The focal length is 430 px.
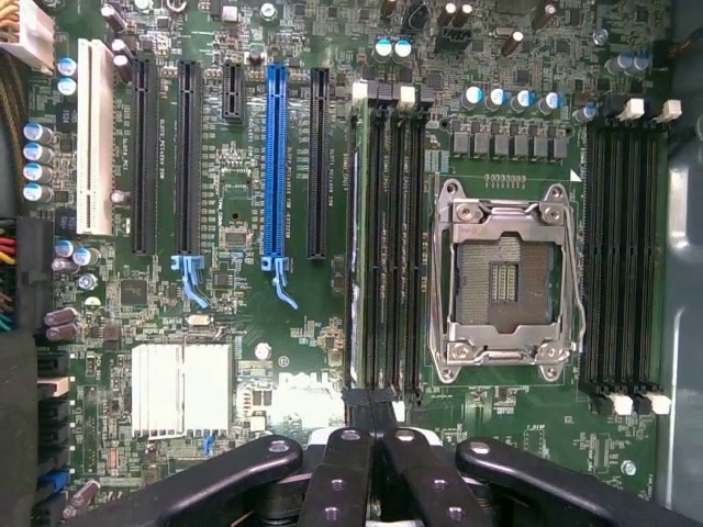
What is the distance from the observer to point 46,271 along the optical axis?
0.636 feet

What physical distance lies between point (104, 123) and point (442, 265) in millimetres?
172

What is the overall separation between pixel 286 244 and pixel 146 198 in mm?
68

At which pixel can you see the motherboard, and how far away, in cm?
[275, 362], 21.3 cm

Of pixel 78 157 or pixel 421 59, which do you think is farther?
pixel 421 59

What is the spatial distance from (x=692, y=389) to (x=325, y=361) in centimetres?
18.6

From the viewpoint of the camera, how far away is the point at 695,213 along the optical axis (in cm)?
21.9

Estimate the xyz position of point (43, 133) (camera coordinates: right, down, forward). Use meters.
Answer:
(-0.139, -0.061, 0.193)

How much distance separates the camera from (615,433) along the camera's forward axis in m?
0.230

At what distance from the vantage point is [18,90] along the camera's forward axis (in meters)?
0.193

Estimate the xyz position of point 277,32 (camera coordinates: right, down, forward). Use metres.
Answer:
(-0.036, -0.115, 0.209)

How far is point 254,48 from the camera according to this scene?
0.208m

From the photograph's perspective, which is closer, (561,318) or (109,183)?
(109,183)

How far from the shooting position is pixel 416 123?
0.210 meters

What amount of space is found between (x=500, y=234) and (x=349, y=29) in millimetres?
126

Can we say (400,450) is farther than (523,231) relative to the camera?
No

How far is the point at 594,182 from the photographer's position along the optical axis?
8.71 inches

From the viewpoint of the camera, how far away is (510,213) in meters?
0.215
